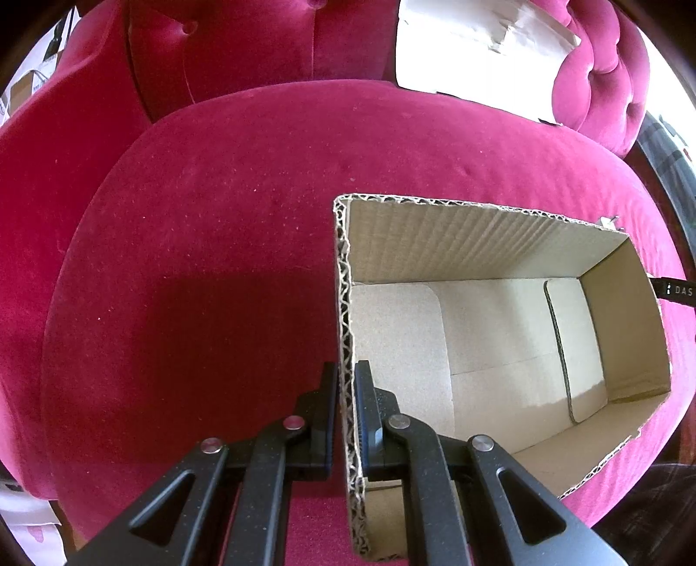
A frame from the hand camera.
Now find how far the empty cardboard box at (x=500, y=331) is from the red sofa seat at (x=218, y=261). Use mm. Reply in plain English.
Roughly 176 millimeters in a straight line.
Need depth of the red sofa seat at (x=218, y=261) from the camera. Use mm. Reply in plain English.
I'd estimate 151 millimeters.
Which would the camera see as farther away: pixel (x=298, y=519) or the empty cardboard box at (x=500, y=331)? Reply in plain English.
The more distant is the empty cardboard box at (x=500, y=331).
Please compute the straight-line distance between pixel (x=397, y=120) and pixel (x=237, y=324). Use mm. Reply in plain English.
Roughly 237 millimeters in a straight line.
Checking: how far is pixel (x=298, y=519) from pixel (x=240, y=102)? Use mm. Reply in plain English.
Close to 390 millimeters.
